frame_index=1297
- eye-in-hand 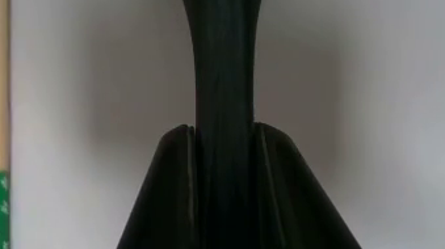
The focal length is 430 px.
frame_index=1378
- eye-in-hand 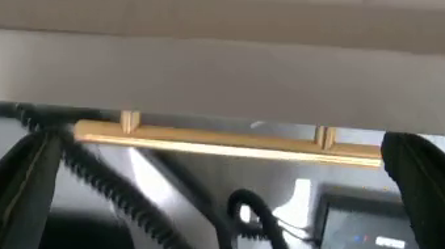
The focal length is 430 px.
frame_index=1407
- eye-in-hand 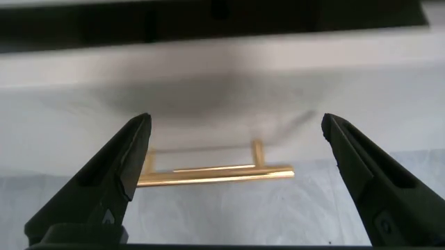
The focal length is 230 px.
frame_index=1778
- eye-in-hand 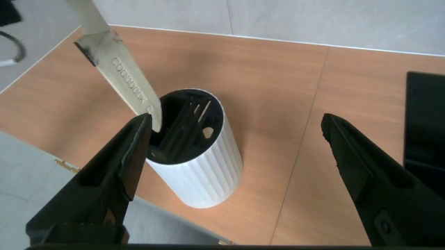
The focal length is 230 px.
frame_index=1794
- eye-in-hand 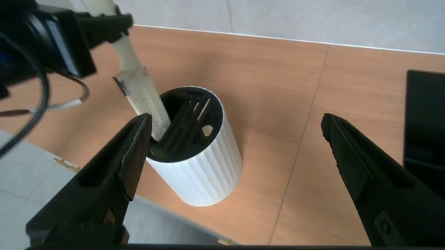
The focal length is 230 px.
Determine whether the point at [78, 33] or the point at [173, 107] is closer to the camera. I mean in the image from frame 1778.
Should be the point at [173, 107].

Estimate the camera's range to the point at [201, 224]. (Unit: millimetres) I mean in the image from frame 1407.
About 611 mm from the camera.

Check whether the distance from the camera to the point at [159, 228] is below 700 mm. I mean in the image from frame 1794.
no

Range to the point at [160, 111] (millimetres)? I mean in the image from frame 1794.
341 mm, roughly.

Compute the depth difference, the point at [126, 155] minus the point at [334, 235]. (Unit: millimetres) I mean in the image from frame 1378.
Approximately -274 mm.

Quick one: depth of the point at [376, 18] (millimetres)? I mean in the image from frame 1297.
Maybe 168 mm.

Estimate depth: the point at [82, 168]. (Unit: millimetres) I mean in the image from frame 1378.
Roughly 399 mm.

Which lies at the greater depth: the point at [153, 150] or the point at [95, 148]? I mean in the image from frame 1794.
The point at [95, 148] is further.

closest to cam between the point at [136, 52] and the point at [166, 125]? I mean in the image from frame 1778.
The point at [166, 125], I think.

